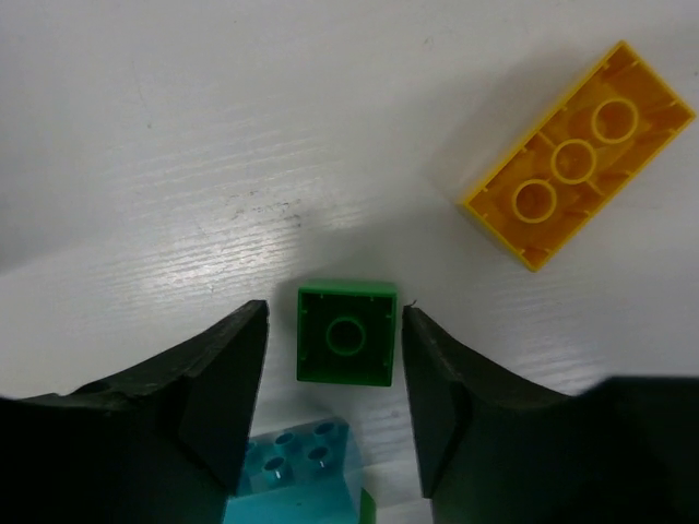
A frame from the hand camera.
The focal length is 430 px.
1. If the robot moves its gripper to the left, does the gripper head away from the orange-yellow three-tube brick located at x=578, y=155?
Yes.
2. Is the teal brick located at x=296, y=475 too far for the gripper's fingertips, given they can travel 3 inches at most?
No.
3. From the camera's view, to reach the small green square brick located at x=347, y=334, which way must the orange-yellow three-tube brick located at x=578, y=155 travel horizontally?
Left.
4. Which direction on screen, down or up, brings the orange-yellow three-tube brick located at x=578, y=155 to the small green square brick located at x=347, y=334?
Down.
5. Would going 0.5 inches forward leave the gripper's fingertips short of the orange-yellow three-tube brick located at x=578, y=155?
Yes.
